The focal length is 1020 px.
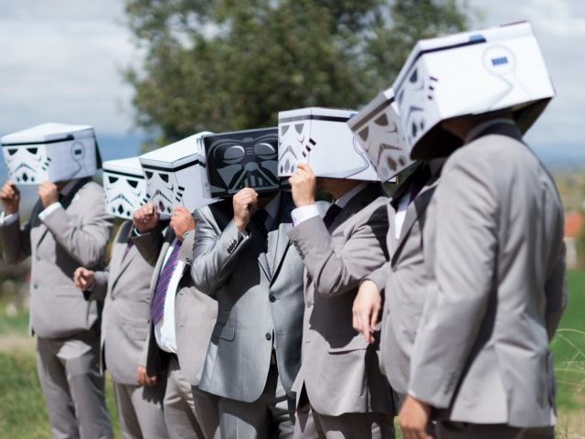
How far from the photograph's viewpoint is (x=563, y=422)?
20.9ft

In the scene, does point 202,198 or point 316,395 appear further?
point 202,198

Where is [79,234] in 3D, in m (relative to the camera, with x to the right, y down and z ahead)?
(-1.48, 0.10, 7.03)

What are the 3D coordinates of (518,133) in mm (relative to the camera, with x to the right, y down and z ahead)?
(689, -263, 3106)

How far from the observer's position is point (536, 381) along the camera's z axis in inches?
116

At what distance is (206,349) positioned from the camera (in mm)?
5427

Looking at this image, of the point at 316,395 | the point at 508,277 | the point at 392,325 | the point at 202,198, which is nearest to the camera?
the point at 508,277

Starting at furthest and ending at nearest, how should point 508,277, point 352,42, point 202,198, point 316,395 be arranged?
1. point 352,42
2. point 202,198
3. point 316,395
4. point 508,277

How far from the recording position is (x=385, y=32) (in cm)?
2955

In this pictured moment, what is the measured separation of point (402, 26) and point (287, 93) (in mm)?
5010

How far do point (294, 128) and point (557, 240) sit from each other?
163cm

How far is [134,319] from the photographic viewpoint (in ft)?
21.4

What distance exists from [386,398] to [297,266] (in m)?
0.95

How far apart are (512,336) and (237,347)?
2293mm

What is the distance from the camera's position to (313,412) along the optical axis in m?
4.45

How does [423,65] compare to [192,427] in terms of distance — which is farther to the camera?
[192,427]

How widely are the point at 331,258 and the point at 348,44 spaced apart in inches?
990

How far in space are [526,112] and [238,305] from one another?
217 centimetres

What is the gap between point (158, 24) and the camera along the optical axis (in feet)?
111

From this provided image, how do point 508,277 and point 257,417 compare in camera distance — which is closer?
point 508,277

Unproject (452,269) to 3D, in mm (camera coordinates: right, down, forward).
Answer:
(460, 144, 2940)

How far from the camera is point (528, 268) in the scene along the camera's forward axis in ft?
9.68

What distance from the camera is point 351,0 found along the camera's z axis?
30.3 metres
